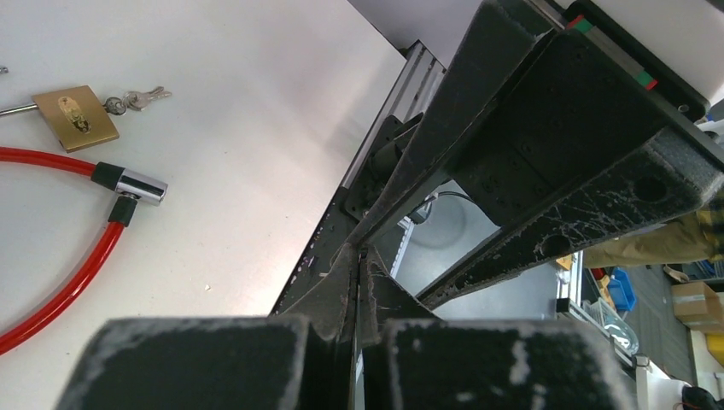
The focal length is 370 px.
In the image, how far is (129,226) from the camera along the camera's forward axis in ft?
1.143

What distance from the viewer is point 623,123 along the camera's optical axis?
107mm

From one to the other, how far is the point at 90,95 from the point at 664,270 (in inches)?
180.28

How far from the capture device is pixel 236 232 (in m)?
0.406

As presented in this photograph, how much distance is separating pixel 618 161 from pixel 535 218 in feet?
0.101

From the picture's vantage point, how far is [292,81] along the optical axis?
510 millimetres

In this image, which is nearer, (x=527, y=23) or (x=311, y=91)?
(x=527, y=23)

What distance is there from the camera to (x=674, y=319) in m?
3.321

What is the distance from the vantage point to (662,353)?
2.957 metres

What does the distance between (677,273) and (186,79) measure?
460.0 centimetres

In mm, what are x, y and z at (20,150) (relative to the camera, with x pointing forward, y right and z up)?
(310, -292, 47)

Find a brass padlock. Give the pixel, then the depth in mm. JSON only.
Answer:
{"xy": [75, 118], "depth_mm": 335}

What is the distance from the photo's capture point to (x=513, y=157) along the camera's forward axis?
0.147 meters

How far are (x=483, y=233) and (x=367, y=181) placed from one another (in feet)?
0.857

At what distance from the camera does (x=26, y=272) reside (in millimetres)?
298

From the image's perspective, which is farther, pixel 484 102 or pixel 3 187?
pixel 3 187

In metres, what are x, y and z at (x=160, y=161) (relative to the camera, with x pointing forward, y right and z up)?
(0.381, -0.212, 0.047)

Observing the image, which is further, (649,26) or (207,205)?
(207,205)
